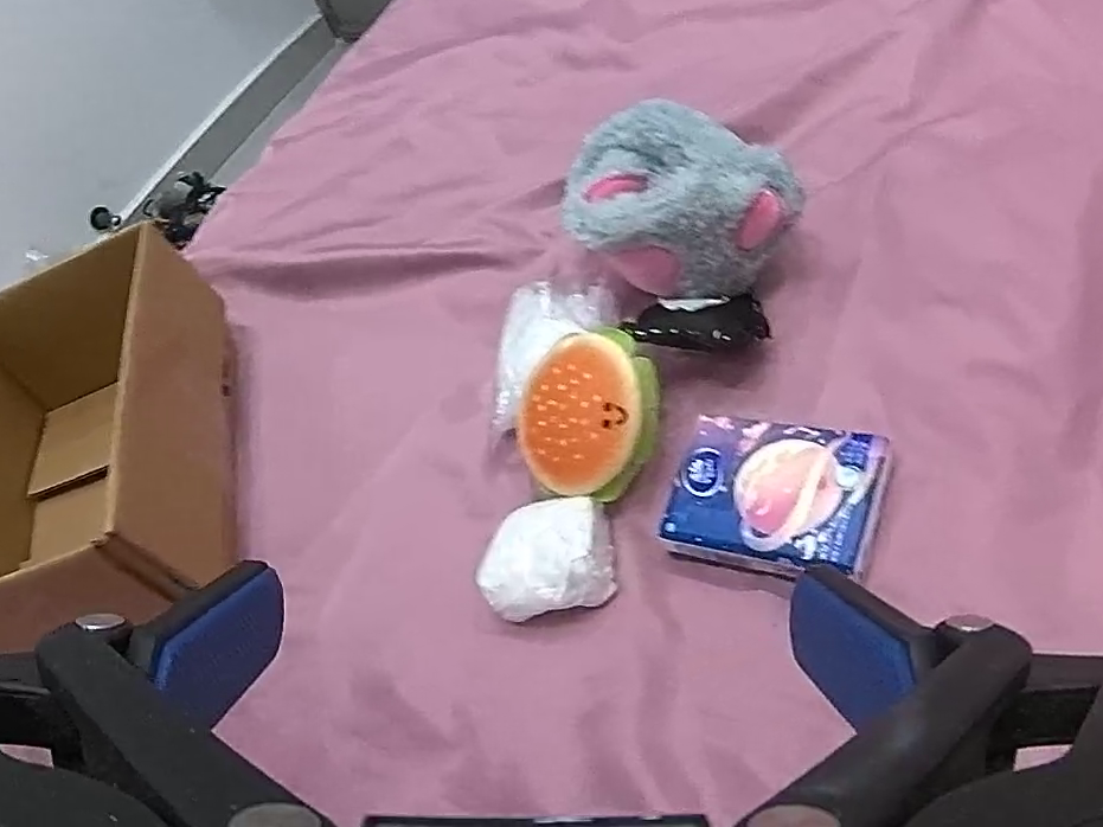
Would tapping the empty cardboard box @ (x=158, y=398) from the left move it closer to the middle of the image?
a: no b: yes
b
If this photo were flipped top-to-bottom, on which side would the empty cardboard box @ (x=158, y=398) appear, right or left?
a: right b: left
b
